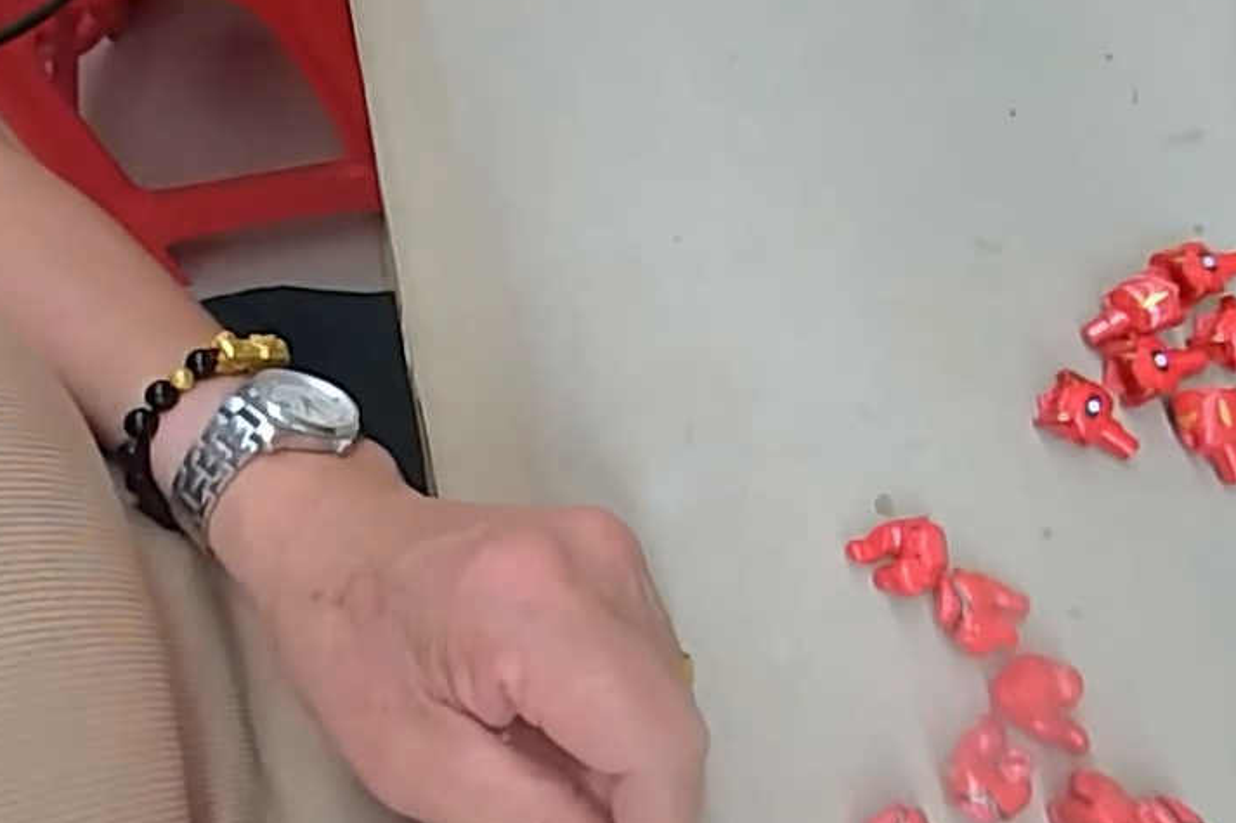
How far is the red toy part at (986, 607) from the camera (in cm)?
26.3
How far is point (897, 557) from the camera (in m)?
0.262
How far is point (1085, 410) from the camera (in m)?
0.273
